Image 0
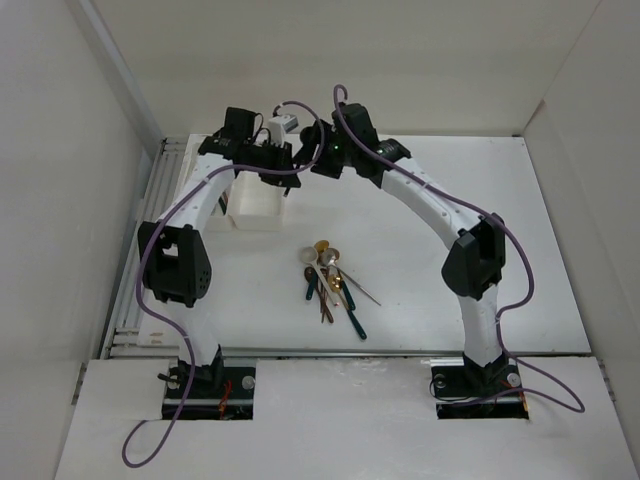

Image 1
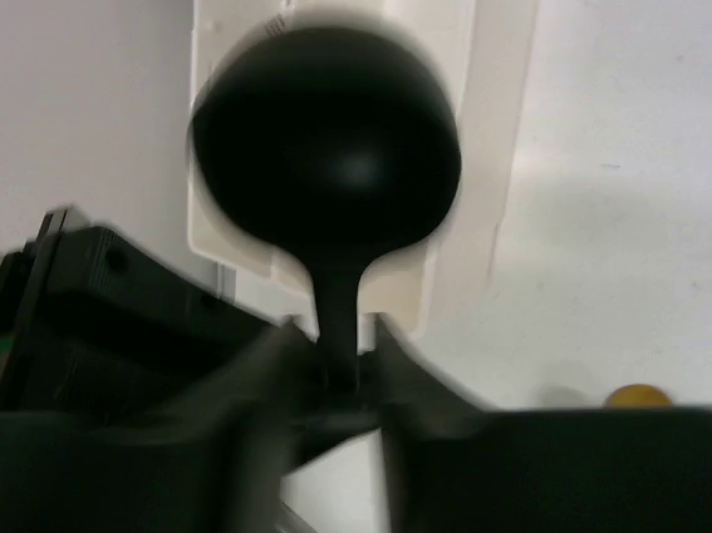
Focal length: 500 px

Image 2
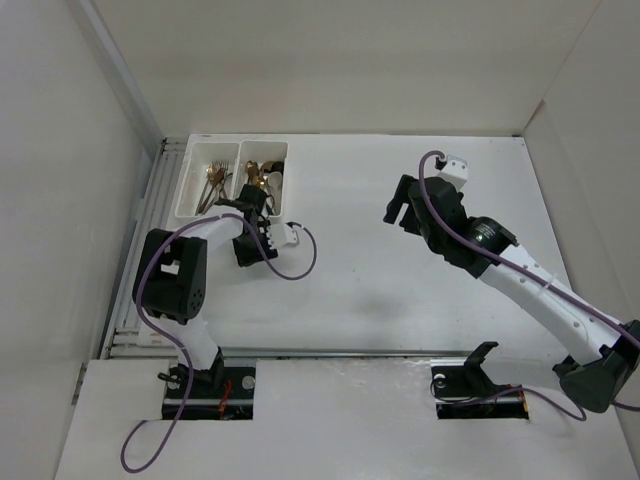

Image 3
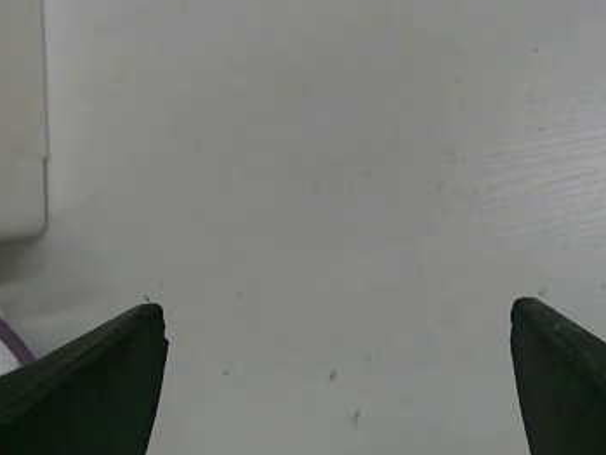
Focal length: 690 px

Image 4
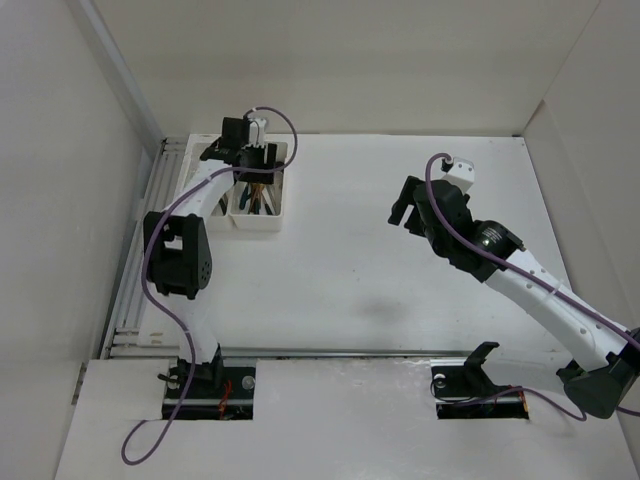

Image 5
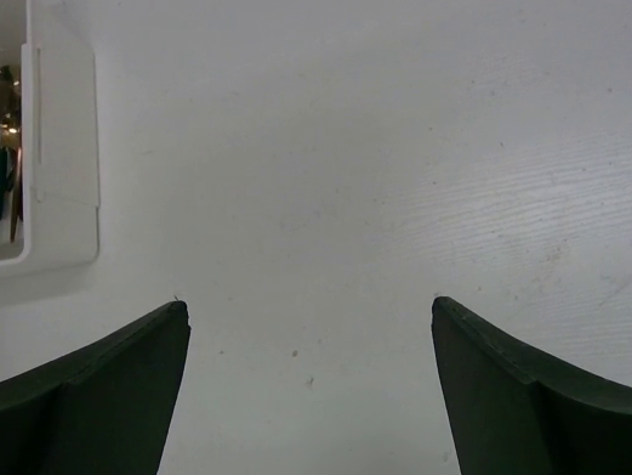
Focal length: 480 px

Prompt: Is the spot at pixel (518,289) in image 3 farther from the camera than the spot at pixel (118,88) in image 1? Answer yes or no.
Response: no

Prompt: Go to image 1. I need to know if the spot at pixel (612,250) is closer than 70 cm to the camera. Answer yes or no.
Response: yes

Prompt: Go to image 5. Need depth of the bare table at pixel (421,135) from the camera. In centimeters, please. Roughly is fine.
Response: 40 cm

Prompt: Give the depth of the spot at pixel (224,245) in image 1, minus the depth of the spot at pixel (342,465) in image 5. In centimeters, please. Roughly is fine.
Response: 9 cm

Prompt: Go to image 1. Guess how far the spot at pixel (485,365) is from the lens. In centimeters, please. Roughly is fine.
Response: 37 cm

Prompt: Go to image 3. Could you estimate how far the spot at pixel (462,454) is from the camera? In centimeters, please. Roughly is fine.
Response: 37 cm

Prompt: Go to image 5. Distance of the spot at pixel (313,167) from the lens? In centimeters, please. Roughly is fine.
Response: 43 cm

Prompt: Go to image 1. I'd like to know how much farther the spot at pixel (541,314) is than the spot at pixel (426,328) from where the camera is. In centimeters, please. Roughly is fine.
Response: 5 cm

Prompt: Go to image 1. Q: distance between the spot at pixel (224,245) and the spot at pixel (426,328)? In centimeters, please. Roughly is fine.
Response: 25 cm

